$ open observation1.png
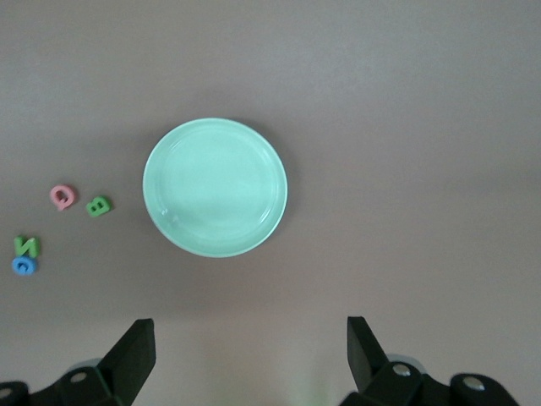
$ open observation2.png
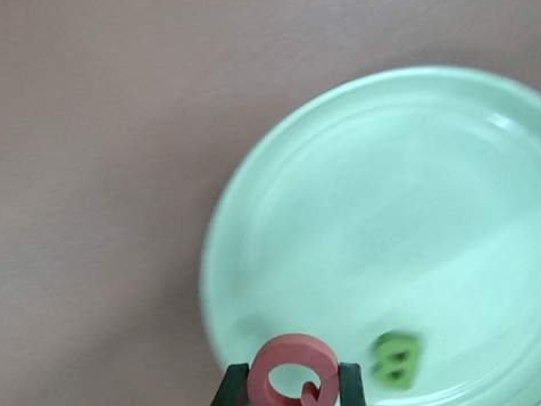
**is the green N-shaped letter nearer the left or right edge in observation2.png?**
right

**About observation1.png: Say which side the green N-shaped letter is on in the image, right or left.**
left

